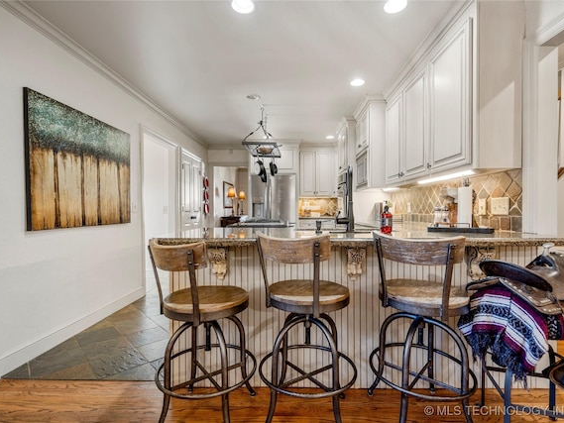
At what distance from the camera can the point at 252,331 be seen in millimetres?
1797

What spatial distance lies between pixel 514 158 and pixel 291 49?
1868 mm

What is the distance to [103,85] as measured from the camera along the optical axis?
2.94 metres

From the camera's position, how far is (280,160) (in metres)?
5.73

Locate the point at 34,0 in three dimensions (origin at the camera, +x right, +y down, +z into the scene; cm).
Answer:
(-166, -141, 197)

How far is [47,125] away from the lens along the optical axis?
7.38ft

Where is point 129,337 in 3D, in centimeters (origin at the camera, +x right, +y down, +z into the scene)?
(-131, 108, 251)

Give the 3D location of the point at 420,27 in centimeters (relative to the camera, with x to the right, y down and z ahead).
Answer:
(106, -140, 216)

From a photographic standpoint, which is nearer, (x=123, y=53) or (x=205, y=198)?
(x=123, y=53)

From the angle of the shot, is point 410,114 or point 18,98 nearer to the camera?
point 18,98

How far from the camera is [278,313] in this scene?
179cm

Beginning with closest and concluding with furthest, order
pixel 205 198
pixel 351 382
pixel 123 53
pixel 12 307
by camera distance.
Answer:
pixel 351 382
pixel 12 307
pixel 123 53
pixel 205 198

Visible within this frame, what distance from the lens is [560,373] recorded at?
1169 millimetres

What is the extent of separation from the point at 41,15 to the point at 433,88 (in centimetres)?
300

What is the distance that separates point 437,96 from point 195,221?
449cm

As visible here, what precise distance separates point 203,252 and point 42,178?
5.73 ft

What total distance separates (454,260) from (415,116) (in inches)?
73.8

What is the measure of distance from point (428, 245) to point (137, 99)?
143 inches

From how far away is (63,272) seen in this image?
2437mm

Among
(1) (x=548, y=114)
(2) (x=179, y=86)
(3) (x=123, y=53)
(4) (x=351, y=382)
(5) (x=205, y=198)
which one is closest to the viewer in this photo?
(4) (x=351, y=382)

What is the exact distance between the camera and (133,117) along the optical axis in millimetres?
3441

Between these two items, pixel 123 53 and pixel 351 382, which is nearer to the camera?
pixel 351 382

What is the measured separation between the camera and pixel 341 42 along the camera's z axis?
2.35 metres
